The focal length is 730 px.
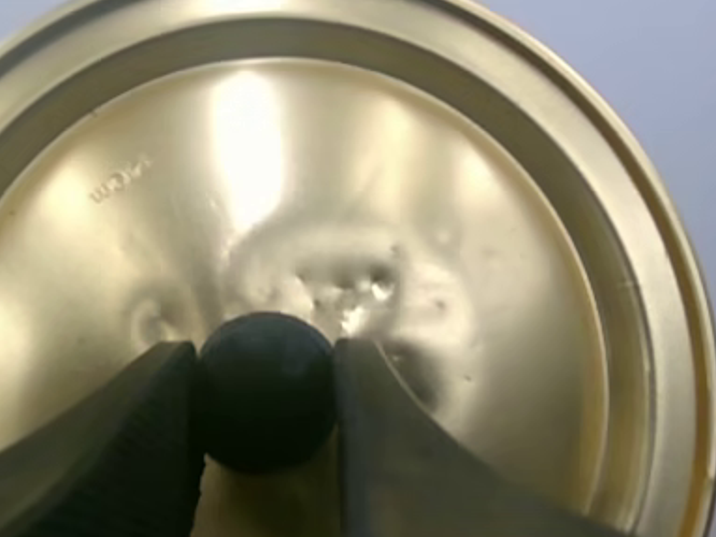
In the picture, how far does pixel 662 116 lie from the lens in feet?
1.321

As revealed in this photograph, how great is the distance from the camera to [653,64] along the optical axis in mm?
396

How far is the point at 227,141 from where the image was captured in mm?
152

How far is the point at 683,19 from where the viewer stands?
0.393 m

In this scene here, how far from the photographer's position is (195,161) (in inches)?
5.95

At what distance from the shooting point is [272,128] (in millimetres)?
152

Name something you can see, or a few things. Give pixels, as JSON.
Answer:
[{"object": "gold lid", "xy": [268, 186]}]

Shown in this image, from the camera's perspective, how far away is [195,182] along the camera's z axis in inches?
5.94

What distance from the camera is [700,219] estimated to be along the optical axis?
1.370 ft
